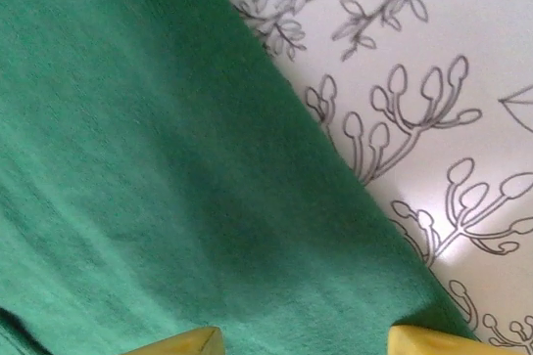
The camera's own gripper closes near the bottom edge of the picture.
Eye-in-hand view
Q1. How far do I need to slide sideways to line up with the flowery table cover near (457, 80)? Round it.
A1. Right 1 inch.

